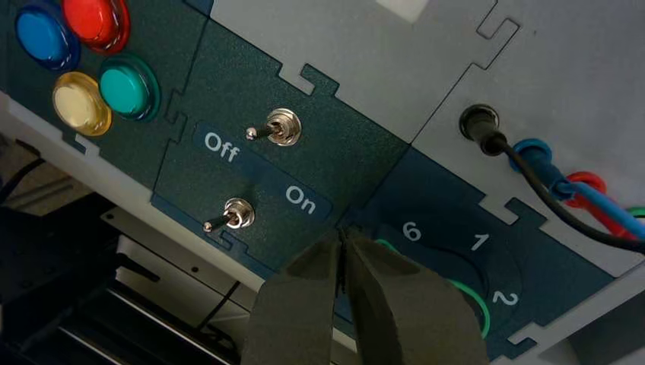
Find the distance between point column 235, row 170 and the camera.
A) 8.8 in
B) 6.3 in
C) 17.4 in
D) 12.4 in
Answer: B)
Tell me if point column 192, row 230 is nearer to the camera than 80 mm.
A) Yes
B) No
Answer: B)
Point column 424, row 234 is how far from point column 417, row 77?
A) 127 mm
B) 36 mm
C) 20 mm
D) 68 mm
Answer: D)
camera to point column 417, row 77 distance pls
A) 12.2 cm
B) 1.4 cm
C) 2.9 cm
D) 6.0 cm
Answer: A)
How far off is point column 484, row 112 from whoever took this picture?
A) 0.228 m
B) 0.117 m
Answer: B)
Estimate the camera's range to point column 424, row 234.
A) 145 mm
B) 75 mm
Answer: A)
